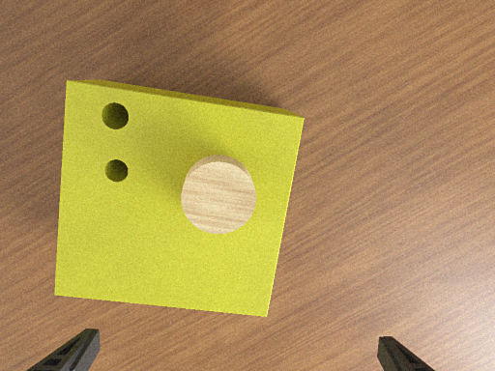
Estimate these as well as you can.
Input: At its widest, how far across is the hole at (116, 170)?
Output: ~12 mm
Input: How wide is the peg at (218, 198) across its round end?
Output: ~37 mm
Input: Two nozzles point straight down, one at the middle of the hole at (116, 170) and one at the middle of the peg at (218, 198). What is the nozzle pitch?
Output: ~54 mm
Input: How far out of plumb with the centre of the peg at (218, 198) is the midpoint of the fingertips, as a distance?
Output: ~37 mm
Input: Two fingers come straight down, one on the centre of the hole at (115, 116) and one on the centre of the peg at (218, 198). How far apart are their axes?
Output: ~65 mm
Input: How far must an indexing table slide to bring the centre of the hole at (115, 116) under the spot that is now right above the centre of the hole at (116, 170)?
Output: ~28 mm
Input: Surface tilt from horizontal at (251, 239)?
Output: ~0°
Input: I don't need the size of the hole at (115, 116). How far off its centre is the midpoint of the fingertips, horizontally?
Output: ~95 mm
